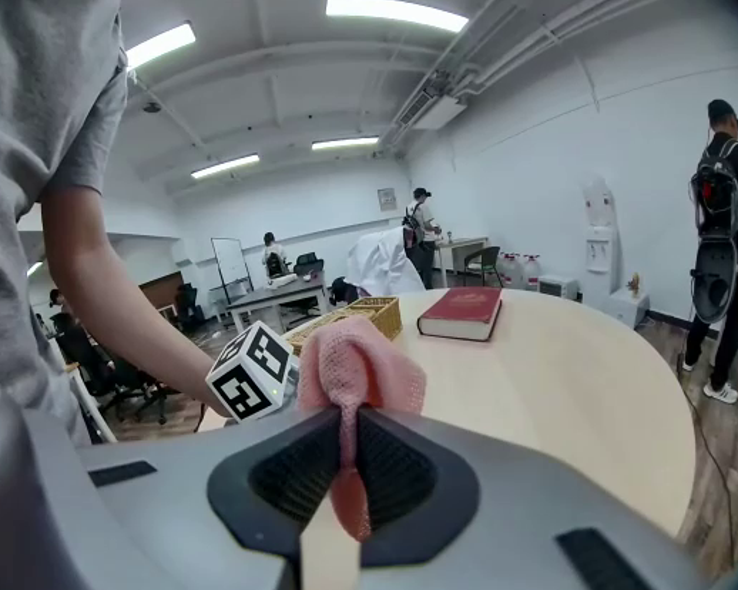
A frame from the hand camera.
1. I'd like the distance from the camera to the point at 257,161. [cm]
Roughly 382.0 cm
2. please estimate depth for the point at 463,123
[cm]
Roughly 292.0 cm
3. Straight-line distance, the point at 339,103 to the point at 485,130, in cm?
Roughly 239.0 cm
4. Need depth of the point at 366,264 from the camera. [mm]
Roughly 1332 mm
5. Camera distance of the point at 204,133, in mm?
Roughly 2543 mm
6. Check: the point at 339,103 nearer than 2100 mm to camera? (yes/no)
No
